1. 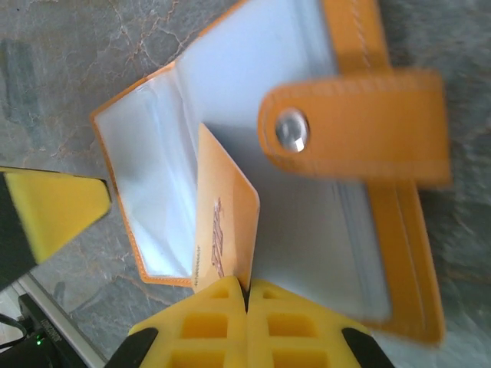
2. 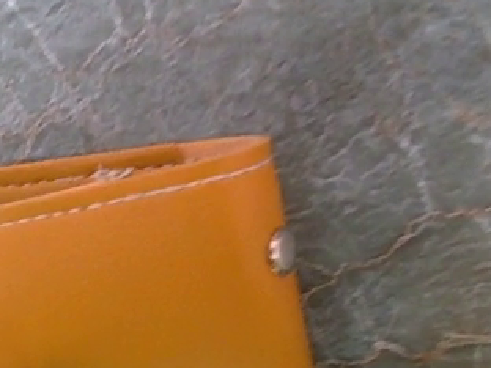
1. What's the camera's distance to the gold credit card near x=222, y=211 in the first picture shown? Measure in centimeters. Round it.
10
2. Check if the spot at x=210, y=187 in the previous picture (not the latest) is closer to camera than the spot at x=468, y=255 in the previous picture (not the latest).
no
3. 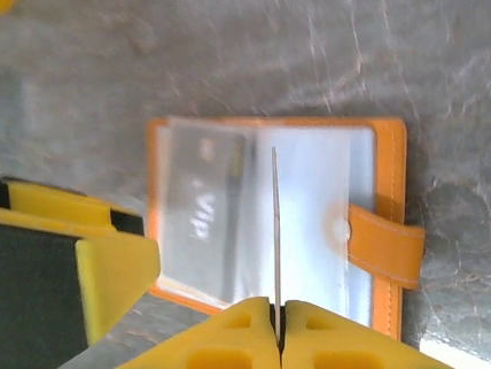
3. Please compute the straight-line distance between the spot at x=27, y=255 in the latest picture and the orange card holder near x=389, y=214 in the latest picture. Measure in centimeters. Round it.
12
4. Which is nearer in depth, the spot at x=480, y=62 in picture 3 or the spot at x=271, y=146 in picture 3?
spot at x=480, y=62 in picture 3
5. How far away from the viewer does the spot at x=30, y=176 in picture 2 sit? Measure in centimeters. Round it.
10
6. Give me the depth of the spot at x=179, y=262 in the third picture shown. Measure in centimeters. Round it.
25
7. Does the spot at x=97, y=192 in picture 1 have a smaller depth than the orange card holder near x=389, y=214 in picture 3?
yes
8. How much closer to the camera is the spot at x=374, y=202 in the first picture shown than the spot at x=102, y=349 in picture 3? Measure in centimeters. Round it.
25
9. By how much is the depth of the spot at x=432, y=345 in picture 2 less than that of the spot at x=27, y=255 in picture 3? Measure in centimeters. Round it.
4
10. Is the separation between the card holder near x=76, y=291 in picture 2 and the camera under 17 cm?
yes
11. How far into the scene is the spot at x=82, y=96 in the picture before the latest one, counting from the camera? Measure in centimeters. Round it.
10
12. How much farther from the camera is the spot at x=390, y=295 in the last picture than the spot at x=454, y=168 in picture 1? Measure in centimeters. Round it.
10
